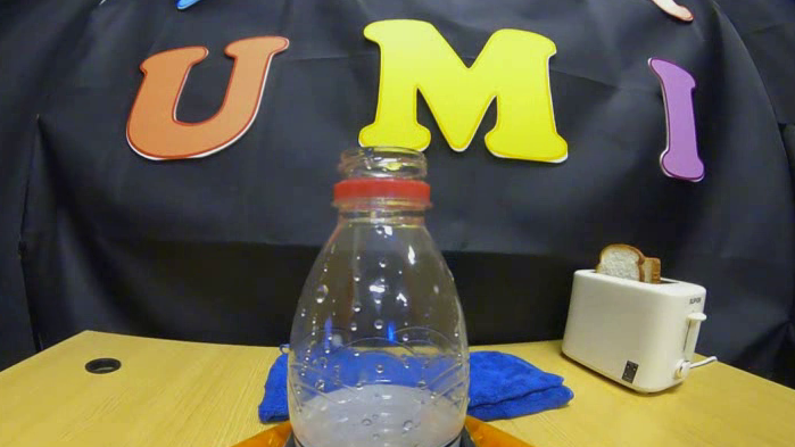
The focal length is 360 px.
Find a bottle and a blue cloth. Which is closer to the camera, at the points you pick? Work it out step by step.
Bottle: pixel (377, 338), depth ≈ 9.3 cm
Blue cloth: pixel (513, 389), depth ≈ 34.7 cm
Comparison: 9.3 < 34.7
Closer: bottle
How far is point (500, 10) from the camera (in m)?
0.47
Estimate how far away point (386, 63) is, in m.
0.48
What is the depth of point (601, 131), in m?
0.52
